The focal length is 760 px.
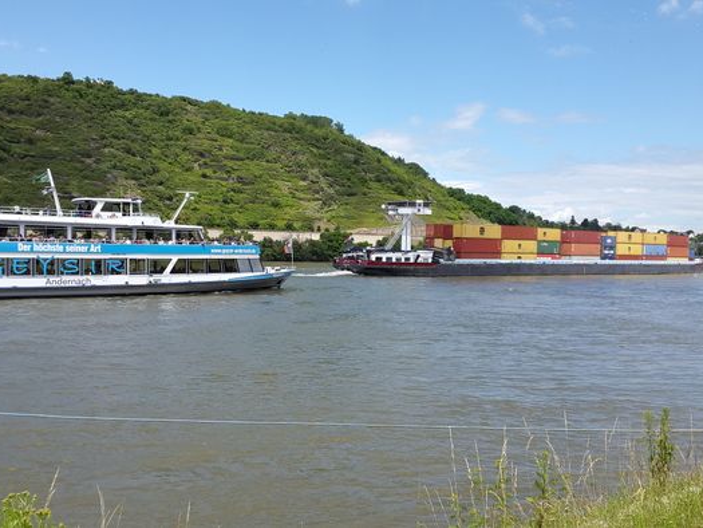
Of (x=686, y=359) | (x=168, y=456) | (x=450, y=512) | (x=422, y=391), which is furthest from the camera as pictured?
(x=686, y=359)

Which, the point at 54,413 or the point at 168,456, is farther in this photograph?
the point at 54,413

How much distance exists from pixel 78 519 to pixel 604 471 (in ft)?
24.2

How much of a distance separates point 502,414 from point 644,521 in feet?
29.9

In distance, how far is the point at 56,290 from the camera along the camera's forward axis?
3853 centimetres

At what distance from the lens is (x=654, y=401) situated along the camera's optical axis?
16.9 metres

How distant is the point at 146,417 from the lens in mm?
14436

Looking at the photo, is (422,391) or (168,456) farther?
(422,391)

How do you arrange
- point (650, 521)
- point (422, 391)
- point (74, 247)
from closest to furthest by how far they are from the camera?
point (650, 521)
point (422, 391)
point (74, 247)

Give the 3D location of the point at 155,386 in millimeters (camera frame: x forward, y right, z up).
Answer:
(17464, -4504, -2823)

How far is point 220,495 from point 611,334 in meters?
22.9

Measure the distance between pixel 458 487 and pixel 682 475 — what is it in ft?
9.64

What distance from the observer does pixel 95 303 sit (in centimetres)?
3772

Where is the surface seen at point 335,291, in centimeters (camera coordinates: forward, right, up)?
(4971, -105, -180)

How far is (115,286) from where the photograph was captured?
4026 cm

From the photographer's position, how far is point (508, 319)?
34.8 metres

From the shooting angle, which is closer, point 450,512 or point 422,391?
point 450,512

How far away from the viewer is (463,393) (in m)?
17.2

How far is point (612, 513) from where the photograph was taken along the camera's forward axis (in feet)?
23.6

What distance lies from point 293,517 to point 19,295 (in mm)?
31916

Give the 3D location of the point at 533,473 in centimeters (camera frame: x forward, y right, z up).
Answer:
(1131, 271, -312)

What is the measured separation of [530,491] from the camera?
34.5 ft

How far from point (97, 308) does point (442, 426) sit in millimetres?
25193
